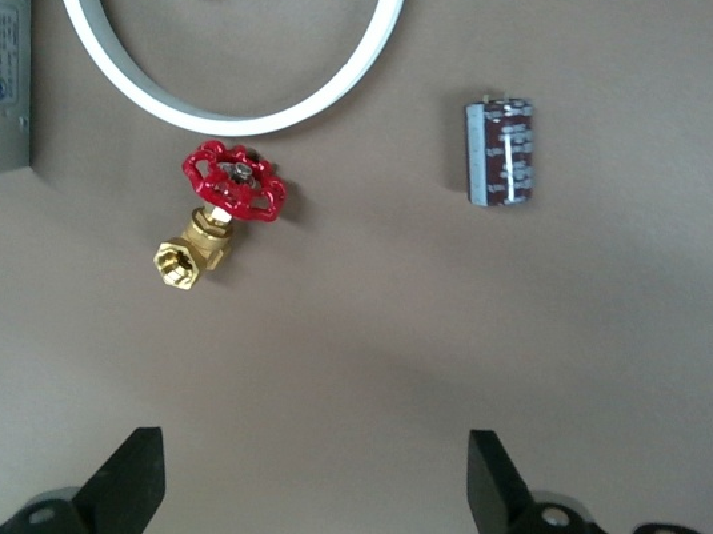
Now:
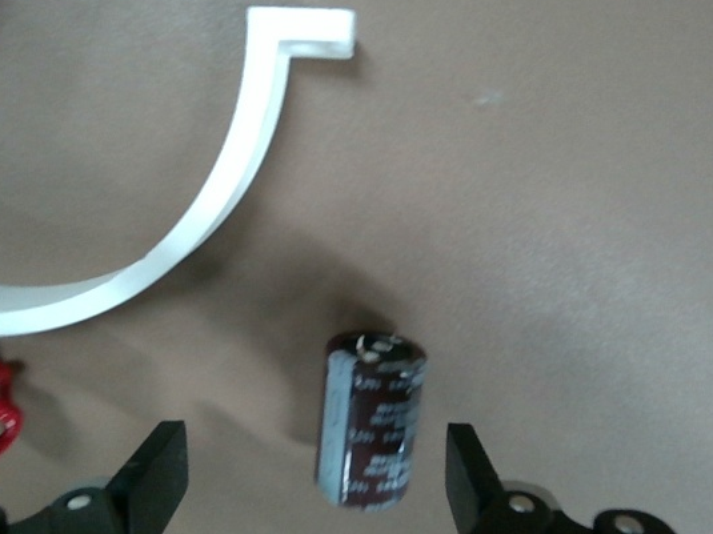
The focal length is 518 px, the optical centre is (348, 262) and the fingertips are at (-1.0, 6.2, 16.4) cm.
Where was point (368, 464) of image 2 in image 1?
[501, 170]
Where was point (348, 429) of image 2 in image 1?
[486, 150]
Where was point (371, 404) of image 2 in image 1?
[497, 127]
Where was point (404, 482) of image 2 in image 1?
[530, 186]
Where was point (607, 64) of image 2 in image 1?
out of view
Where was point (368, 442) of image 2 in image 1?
[499, 155]
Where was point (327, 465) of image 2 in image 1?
[475, 181]
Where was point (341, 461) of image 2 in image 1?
[485, 174]
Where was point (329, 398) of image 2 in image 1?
[471, 134]
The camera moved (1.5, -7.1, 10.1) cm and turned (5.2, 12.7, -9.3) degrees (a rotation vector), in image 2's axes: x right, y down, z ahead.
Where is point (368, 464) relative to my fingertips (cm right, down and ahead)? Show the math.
In image 1: (501, 170)
Lens distortion: small
Corrected for the turn = (501, 170) rotated by (-5.2, -12.7, 9.3) degrees = (390, 236)
Parallax in y = 236 - 464 = -228 px
Pixels from centre = 236 - 262 = -26 px
Depth = (focal length * move down - pixels from centre * move ahead) / parallax = (518 * (-7.1) - (-26) * 10.1) / (-228) = (-3677.8 - (-262.6)) / (-228) = -3415.2 / (-228) = 15.0 cm
Right of the camera = (x - centre x) * depth / focal length = (368 - 348) * 15.0 / 518 = 0.6 cm
Down from the camera = (y - centre y) * depth / focal length = (464 - 262) * 15.0 / 518 = 5.8 cm
Offset = (right, down, depth) - fingertips = (0.6, 5.8, 15.0) - (-1.0, 6.2, 16.4) = (1.6, -0.4, -1.4) cm
Between the fingers? yes
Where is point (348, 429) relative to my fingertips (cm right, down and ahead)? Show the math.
In image 1: (486, 150)
Lens distortion: small
Corrected for the turn = (486, 150) rotated by (-5.2, -12.7, 9.3) degrees = (379, 215)
Parallax in y = 215 - 429 = -214 px
Pixels from centre = 215 - 262 = -47 px
Depth = (focal length * move down - pixels from centre * move ahead) / parallax = (518 * (-7.1) - (-47) * 10.1) / (-214) = (-3677.8 - (-474.7)) / (-214) = -3203.1 / (-214) = 15.0 cm
Right of the camera = (x - centre x) * depth / focal length = (348 - 348) * 15.0 / 518 = 0.0 cm
Down from the camera = (y - centre y) * depth / focal length = (429 - 262) * 15.0 / 518 = 4.8 cm
Offset = (right, down, depth) - fingertips = (0.0, 4.8, 15.0) - (-1.0, 6.2, 16.4) = (1.0, -1.4, -1.4) cm
Between the fingers? maybe
